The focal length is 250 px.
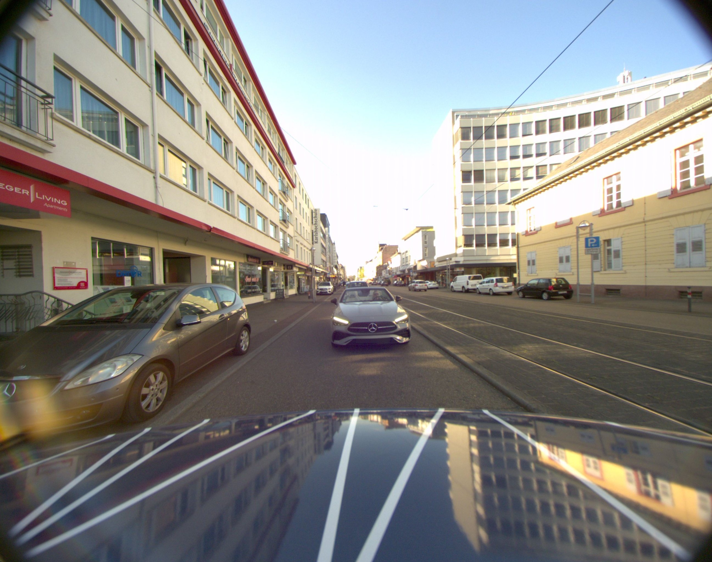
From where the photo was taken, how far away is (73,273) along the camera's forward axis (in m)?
5.86

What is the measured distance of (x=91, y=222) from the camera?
20.6 feet

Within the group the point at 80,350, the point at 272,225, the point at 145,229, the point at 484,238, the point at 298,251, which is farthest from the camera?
the point at 484,238

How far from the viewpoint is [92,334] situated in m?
3.18

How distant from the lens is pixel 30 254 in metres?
5.16

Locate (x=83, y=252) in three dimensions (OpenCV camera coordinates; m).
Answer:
(-6.64, -0.75, 6.07)

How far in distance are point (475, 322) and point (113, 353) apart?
923 cm

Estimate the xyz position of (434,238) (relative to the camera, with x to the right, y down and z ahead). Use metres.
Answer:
(17.82, -10.50, 57.41)

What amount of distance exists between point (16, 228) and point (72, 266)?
47.0 inches

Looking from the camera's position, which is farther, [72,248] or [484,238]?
[484,238]

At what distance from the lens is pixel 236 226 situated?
47.3 feet

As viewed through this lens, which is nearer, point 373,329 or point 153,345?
point 153,345

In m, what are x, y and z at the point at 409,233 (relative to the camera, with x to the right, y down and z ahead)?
(14.76, -14.15, 70.23)

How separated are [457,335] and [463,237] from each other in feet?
112

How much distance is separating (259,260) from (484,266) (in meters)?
31.1

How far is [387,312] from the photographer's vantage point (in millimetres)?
6009

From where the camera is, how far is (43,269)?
5.27 m

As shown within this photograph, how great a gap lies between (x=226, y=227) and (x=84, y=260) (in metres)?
7.49

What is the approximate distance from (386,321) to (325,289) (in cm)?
2494

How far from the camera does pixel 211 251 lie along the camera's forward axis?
460 inches

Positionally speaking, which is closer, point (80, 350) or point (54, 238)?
point (80, 350)

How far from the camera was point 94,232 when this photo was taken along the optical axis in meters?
6.35

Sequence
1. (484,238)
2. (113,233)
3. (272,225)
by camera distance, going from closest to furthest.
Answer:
(113,233) < (272,225) < (484,238)
